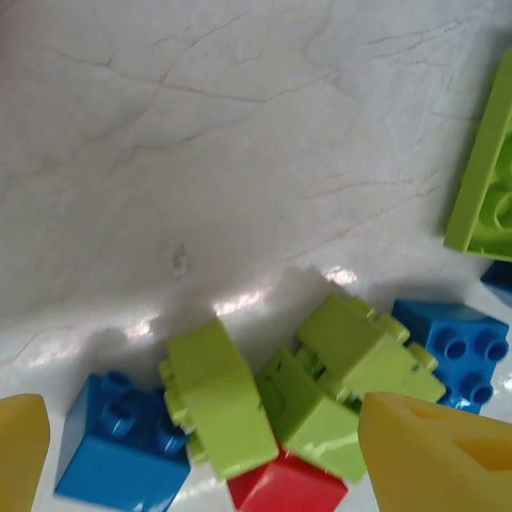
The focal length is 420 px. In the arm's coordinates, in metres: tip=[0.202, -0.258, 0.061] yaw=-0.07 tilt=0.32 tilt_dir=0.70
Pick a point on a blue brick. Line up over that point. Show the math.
Blue brick: pixel (121, 443)
Spot straight below the gripper: (185, 372)
Error right in the image ≈ -0.018 m
Error up in the image ≈ -0.015 m
Image right, in the arm's axes = (cos(yaw), sin(yaw)) = (cos(-0.07), sin(-0.07)) = (0.998, -0.070)
Image up, in the arm's axes = (-sin(yaw), cos(yaw)) = (0.070, 0.998)
Move = error right · image right + error up · image up = -0.018 · (0.998, -0.070) + (-0.015) · (0.070, 0.998) = (-0.019, -0.014) m
New position = tip + move = (0.202, -0.258) + (-0.019, -0.014) = (0.183, -0.272) m
Distance to move = √((-0.019)² + (-0.014)²) = 0.024 m
Lined up before moving (within 0.02 m)? 0.024 ≥ 0.02, so no
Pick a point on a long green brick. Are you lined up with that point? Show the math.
Long green brick: pixel (505, 171)
Spot straight below the gripper: (185, 372)
Error right in the image ≈ 0.106 m
Error up in the image ≈ 0.051 m
Image right, in the arm's axes = (cos(yaw), sin(yaw)) = (cos(-0.07), sin(-0.07)) = (0.998, -0.070)
Image up, in the arm's axes = (-sin(yaw), cos(yaw)) = (0.070, 0.998)
Move = error right · image right + error up · image up = 0.106 · (0.998, -0.070) + 0.051 · (0.070, 0.998) = (0.109, 0.043) m
New position = tip + move = (0.202, -0.258) + (0.109, 0.043) = (0.311, -0.215) m
Distance to move = √(0.109² + 0.043²) = 0.117 m
Lined up (within 0.02 m)? 0.117 ≥ 0.02, so no
